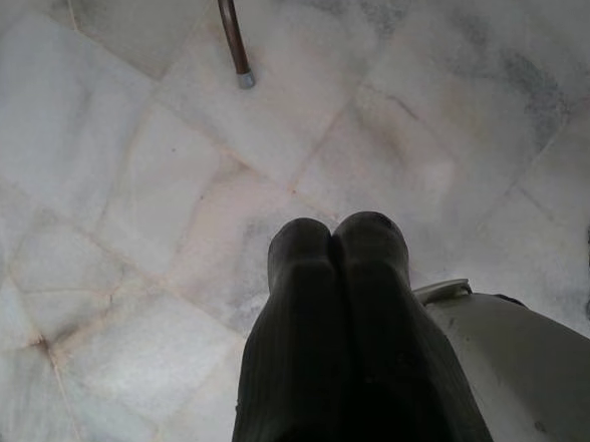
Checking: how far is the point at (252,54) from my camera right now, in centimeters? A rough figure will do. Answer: 64
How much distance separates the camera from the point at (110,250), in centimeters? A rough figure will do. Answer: 69
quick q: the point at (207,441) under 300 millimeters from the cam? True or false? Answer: False
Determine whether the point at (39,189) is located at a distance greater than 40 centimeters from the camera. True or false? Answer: True
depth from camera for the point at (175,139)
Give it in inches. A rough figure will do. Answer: 26
